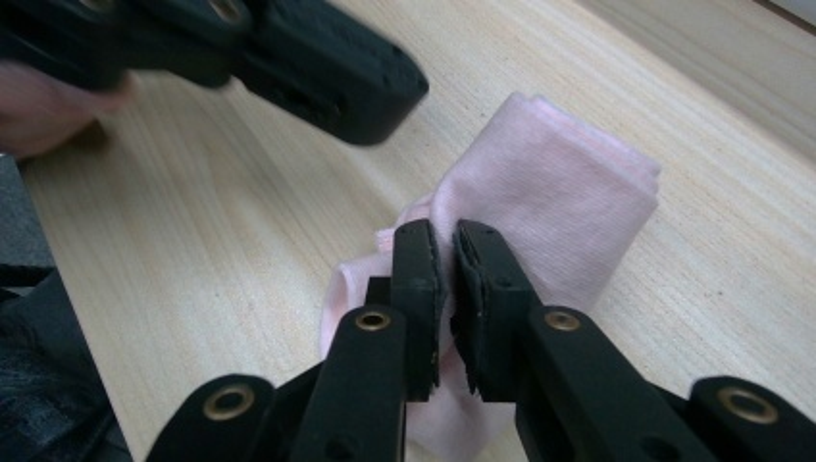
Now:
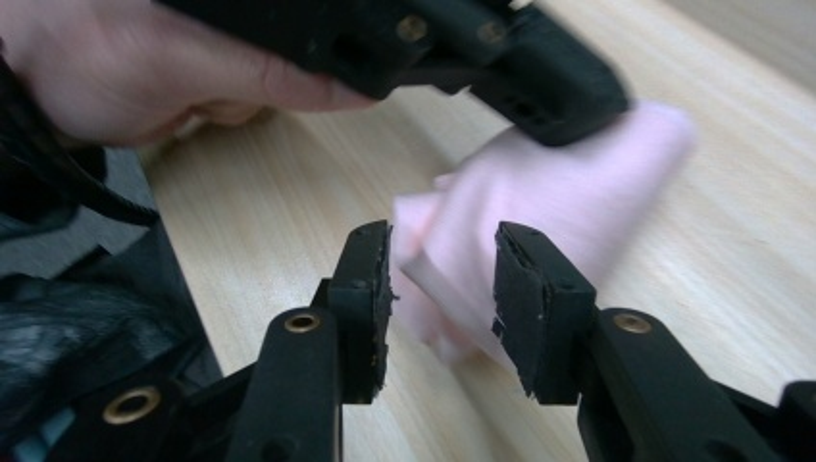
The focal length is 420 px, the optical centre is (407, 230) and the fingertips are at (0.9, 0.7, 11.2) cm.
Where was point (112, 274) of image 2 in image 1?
[10, 329]
